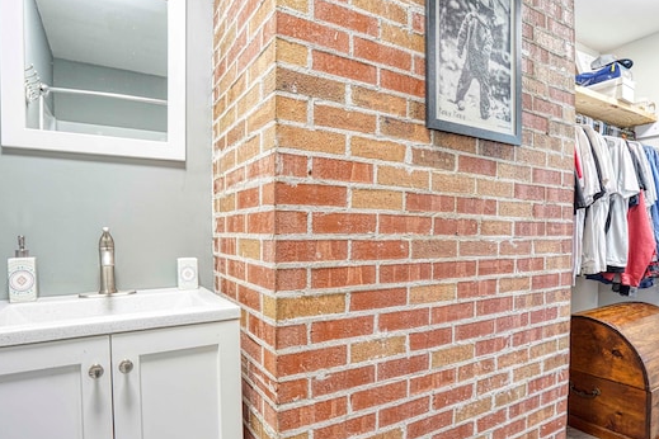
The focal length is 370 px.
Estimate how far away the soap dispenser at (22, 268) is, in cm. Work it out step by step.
Edges: (21, 235), (23, 302)
Real size ≈ 23.6 cm
Size in the image = √((23 - 21)² + (302 - 235)²) = 67 px
Depth = focal length × real size / size in the image = 370 × 23.6 / 67 = 130.3 cm
